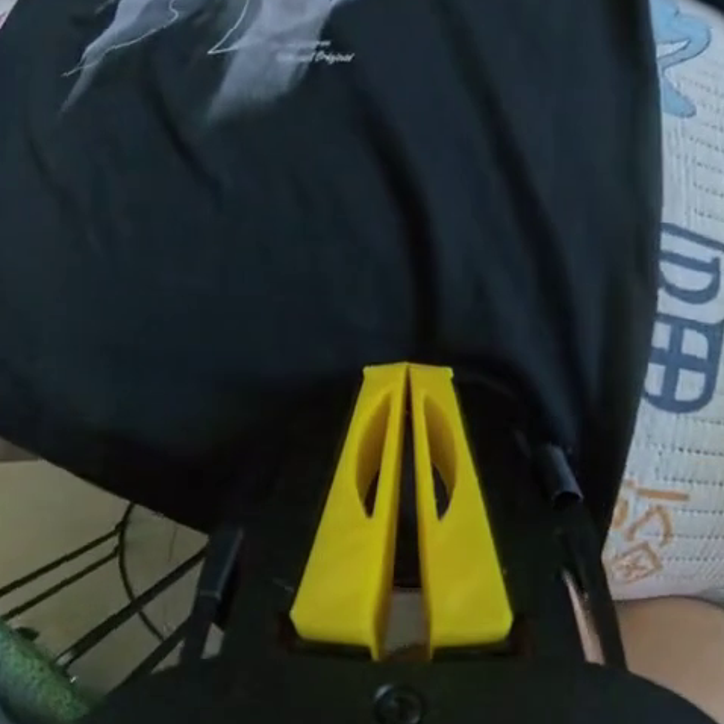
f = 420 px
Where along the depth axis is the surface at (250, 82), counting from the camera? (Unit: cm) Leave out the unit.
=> 20.5
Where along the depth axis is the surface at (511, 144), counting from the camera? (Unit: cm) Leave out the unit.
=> 18.2
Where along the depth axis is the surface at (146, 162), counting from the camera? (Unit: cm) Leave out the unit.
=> 21.2
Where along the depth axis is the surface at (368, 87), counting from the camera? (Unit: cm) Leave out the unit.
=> 19.4
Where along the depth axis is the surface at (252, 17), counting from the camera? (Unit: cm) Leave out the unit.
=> 21.0
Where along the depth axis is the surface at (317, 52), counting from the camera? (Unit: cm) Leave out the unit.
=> 20.0
